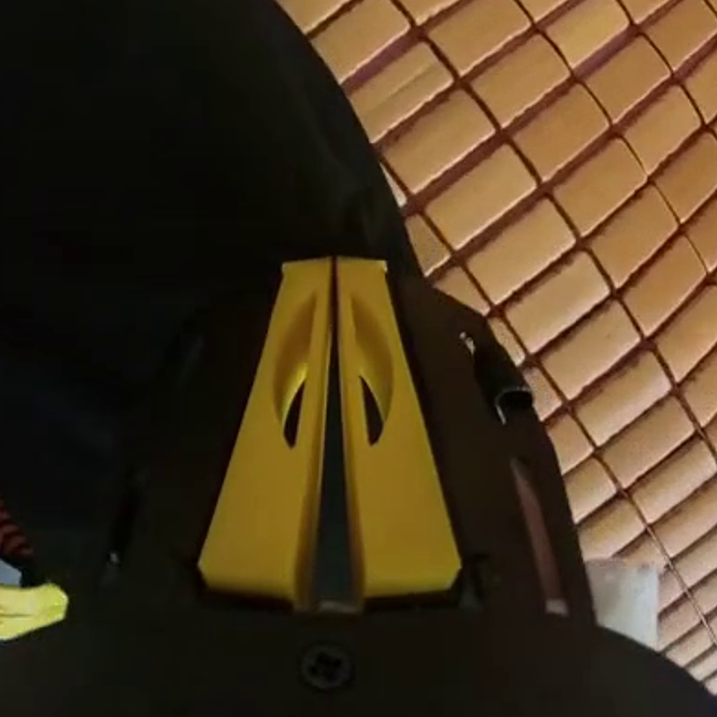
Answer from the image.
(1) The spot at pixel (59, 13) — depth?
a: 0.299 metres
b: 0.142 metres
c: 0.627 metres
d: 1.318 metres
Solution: b
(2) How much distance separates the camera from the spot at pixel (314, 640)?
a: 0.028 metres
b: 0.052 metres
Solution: b
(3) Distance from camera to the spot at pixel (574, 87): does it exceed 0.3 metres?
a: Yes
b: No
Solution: b
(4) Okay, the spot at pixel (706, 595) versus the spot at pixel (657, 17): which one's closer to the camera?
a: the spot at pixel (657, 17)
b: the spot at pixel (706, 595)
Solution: a
